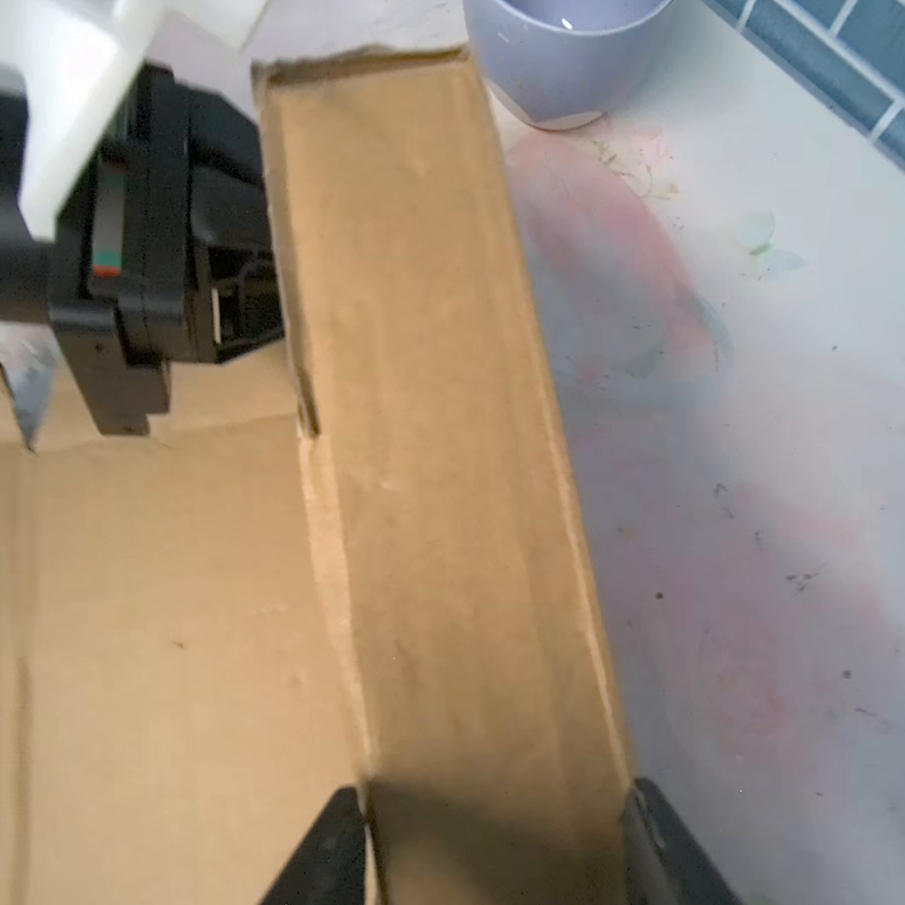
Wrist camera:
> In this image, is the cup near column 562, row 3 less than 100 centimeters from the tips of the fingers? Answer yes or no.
yes
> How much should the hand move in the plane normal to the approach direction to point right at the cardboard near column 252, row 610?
left by 10.5 centimeters; down by 8.2 centimeters
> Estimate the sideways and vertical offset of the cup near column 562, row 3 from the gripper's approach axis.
right by 5.3 centimeters; up by 17.5 centimeters
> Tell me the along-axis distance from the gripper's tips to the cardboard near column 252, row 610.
15.3 centimeters
